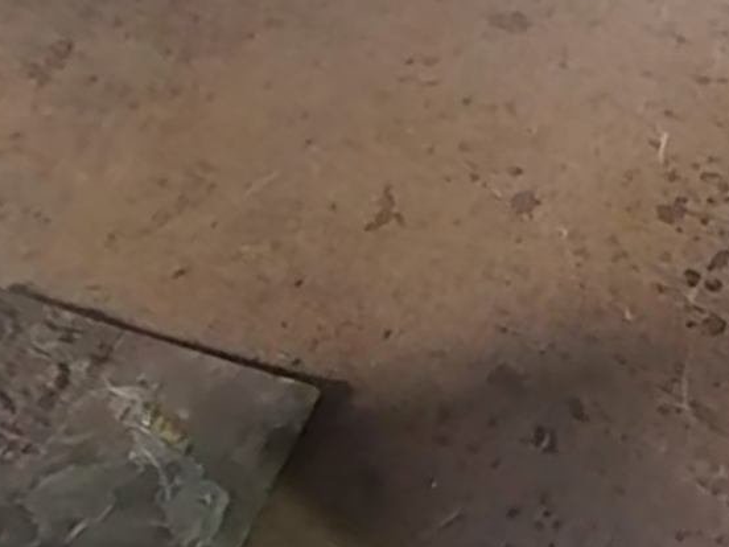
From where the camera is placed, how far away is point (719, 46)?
0.655 m

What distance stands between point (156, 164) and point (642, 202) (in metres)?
0.279

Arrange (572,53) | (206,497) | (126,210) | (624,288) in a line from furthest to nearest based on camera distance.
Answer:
(572,53) > (126,210) > (624,288) > (206,497)

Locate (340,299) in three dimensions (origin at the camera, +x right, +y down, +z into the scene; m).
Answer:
(-0.012, 0.013, 0.553)

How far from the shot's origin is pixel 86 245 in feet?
1.924

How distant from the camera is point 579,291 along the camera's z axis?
54.5cm

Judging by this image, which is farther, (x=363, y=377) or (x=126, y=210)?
(x=126, y=210)

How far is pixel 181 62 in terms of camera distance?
67.8cm

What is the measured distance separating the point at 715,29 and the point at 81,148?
401mm

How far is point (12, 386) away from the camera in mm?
521

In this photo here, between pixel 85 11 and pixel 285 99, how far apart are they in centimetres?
15.8

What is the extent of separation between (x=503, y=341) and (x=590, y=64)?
0.734 ft

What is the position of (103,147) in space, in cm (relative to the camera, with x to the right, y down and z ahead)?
(-14.9, -7.3, 63.8)

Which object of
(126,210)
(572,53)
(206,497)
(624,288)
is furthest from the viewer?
(572,53)

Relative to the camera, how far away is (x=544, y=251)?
56.4 centimetres

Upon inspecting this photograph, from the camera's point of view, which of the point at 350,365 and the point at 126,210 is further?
the point at 126,210

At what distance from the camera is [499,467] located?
0.484 meters

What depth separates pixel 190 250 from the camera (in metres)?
0.584

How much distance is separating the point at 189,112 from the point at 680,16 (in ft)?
1.053

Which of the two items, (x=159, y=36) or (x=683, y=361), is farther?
(x=159, y=36)

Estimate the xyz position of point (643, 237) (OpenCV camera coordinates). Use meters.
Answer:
(0.153, -0.020, 0.563)

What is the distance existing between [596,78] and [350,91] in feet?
0.502

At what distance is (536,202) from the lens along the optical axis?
585mm
